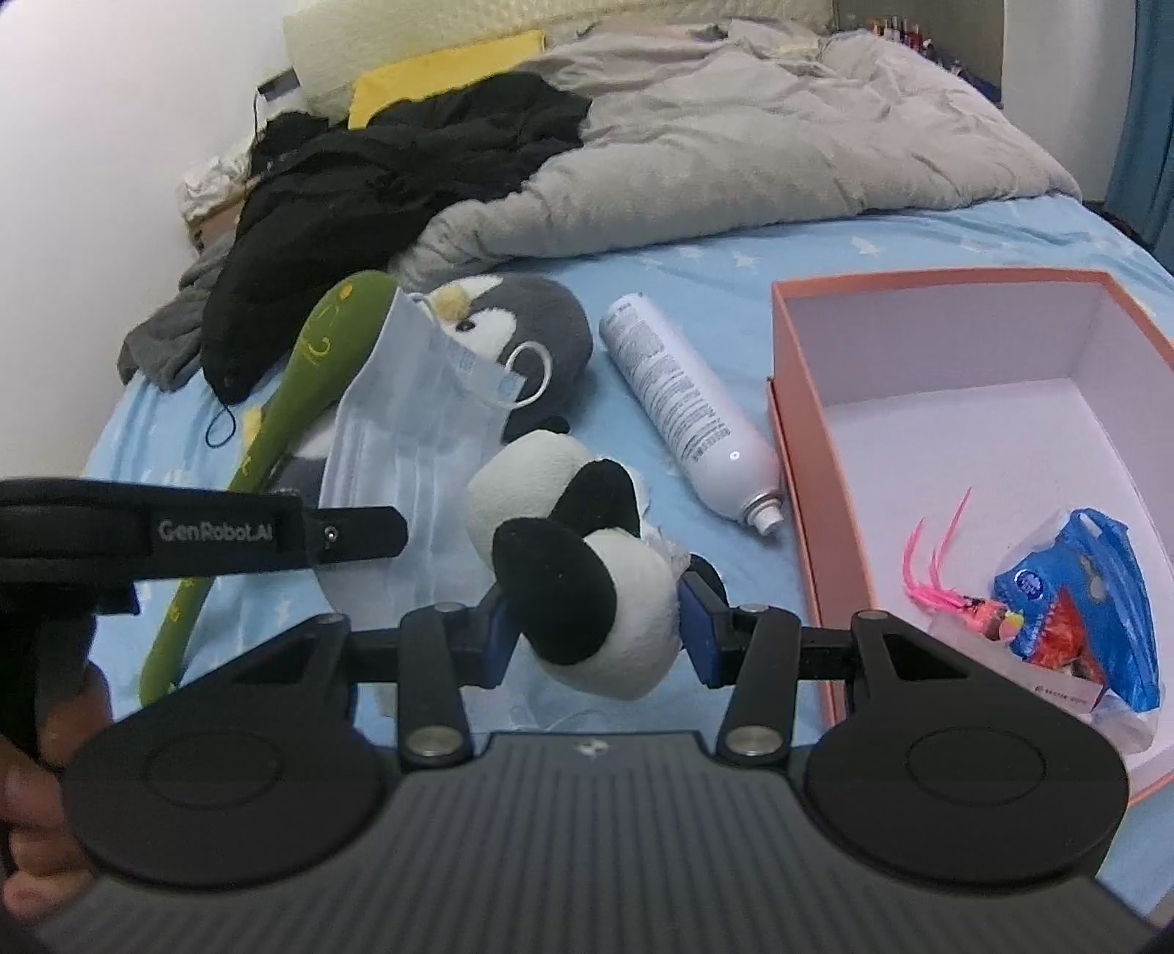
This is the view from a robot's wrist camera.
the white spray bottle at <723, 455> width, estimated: 5.5 centimetres
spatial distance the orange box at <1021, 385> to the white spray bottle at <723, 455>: 29.2 centimetres
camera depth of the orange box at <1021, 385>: 36.0 centimetres
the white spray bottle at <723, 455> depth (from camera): 33.6 centimetres
